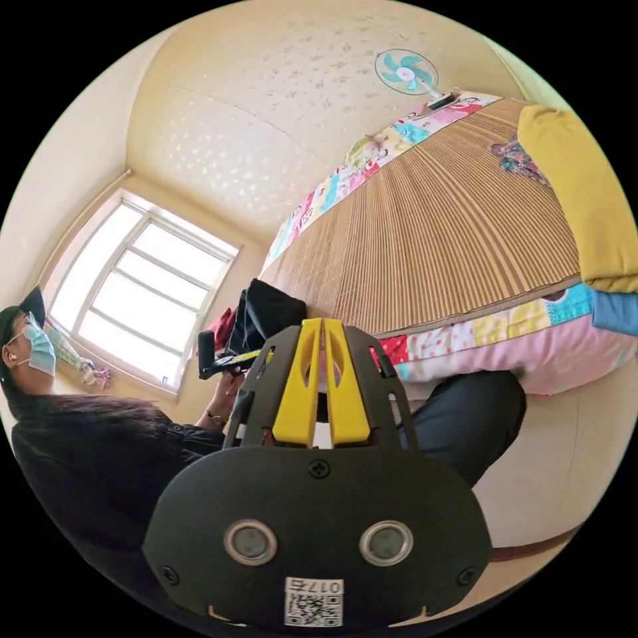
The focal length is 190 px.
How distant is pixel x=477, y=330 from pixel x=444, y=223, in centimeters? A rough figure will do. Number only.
27

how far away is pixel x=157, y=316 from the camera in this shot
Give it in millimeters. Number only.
1680

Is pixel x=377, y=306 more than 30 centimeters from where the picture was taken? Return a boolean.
True

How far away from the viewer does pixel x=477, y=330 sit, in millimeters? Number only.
231

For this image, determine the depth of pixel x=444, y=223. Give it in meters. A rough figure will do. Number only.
0.34

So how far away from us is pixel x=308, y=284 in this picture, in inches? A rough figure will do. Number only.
30

